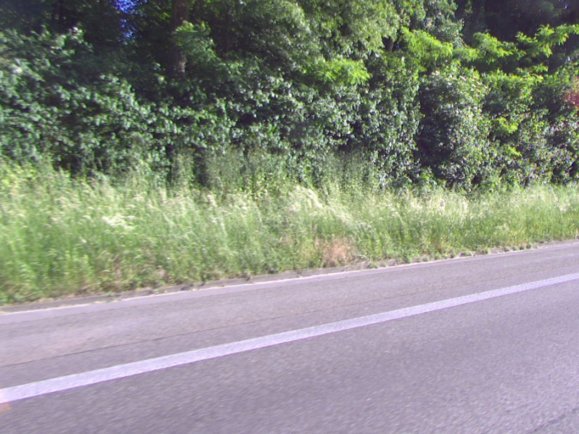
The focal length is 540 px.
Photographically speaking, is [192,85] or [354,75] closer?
[192,85]

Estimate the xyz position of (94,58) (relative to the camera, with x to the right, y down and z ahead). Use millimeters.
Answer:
(-4398, -3492, 12811)

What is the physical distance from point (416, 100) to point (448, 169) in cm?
247

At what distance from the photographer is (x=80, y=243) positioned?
7907 millimetres

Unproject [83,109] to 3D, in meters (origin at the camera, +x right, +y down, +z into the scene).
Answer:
(-4.30, -2.19, 11.91)

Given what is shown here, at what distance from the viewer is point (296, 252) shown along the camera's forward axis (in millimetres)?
9583

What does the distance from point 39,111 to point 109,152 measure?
1.47 metres

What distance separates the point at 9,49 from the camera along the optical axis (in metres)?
11.7

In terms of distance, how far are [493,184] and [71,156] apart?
13537 millimetres

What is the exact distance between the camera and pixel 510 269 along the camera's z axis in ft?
31.7

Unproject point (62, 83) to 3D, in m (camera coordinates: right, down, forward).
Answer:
(-4.72, -2.72, 11.86)

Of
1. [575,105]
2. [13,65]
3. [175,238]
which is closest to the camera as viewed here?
[175,238]

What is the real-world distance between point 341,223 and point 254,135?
13.2 ft

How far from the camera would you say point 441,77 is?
18.3m

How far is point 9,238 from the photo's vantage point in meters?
7.27

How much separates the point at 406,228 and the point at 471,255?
157 centimetres

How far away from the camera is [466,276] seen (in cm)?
896

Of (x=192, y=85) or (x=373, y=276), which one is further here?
(x=192, y=85)

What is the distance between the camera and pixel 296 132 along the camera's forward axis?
14490mm

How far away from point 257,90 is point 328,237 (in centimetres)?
502

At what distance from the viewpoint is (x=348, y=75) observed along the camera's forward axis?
15396 millimetres

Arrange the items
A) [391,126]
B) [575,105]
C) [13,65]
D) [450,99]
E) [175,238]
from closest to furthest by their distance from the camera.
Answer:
[175,238]
[13,65]
[391,126]
[450,99]
[575,105]

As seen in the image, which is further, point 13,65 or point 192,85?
point 192,85
